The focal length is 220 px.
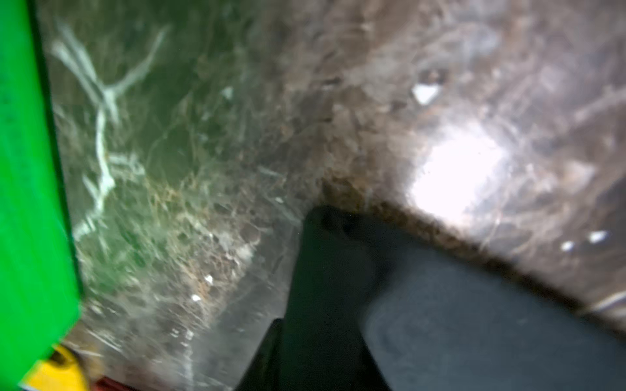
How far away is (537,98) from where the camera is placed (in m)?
0.062

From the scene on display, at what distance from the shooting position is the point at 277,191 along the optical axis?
0.324 ft

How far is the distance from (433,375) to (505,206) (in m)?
0.094

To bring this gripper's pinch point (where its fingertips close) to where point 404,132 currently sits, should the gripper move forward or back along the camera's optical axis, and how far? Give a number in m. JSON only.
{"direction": "back", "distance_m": 0.021}

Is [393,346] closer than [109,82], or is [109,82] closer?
[109,82]

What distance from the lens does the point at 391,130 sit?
0.247ft

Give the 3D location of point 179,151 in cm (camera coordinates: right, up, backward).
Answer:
(-6.0, 2.1, -10.0)

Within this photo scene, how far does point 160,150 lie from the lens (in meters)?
0.103

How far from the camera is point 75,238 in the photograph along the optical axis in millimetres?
156

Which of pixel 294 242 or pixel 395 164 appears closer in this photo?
pixel 395 164

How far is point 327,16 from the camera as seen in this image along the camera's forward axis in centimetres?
6.4

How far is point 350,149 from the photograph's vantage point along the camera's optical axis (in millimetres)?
81

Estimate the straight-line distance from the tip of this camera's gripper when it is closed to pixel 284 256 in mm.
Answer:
35

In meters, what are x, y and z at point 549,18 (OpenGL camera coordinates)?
(0.060, 0.042, -0.054)

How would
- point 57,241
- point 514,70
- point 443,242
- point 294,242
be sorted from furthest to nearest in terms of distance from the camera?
1. point 57,241
2. point 294,242
3. point 443,242
4. point 514,70

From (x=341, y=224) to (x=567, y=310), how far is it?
98 mm

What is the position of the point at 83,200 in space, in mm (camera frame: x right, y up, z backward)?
(-138, -1, -133)

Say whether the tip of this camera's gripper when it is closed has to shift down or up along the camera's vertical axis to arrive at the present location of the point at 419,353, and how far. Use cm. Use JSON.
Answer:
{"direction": "down", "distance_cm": 2.2}

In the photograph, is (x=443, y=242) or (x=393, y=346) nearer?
(x=443, y=242)

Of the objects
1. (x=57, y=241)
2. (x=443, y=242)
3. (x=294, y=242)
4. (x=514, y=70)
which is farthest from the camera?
(x=57, y=241)

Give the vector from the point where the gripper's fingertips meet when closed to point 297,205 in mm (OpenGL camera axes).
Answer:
(-6, 48, -5)

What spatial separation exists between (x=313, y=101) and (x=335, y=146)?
0.055 ft

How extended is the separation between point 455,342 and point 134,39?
180 millimetres

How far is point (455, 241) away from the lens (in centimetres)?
8.9

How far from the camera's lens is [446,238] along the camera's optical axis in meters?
0.090

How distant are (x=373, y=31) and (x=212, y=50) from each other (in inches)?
2.13

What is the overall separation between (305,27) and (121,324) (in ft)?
0.948
